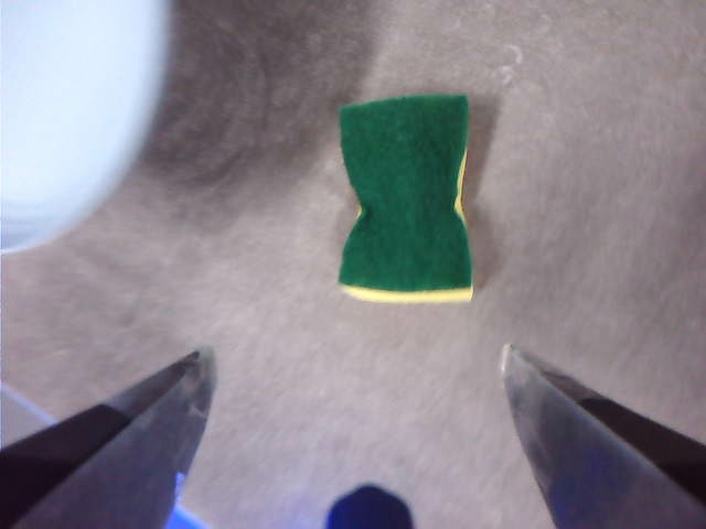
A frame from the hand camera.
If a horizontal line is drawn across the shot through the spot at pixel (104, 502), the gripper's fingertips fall above it.
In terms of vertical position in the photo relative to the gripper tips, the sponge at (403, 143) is further up.
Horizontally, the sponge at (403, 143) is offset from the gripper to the right.
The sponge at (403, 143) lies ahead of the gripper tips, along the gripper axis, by 5in.
